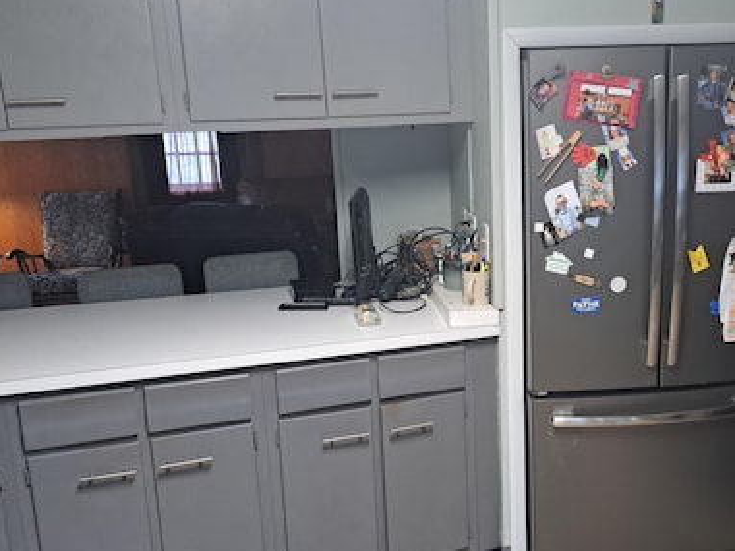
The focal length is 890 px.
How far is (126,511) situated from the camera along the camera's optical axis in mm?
2708

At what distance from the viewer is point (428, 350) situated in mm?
2835

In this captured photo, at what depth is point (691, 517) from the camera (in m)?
2.89

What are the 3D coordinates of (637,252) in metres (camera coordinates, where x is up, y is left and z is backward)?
(0.07, -0.83, -2.67)

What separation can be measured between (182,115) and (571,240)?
4.28ft

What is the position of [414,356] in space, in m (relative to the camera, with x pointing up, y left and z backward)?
(-0.26, -0.15, -2.83)

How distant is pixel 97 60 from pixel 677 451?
2.23m

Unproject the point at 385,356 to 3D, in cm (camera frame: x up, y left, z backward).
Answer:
(-26, -6, -281)

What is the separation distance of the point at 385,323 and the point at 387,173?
83cm

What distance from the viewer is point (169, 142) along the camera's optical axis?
11.0 feet

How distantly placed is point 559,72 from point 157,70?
126 cm

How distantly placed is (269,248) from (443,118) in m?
0.95

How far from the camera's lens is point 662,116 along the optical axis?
8.42 ft

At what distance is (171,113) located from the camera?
2960 millimetres

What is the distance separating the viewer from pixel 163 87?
9.64 feet

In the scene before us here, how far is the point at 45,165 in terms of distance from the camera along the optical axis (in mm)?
3317

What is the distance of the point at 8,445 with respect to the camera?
8.56 feet

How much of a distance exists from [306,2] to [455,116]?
61 centimetres
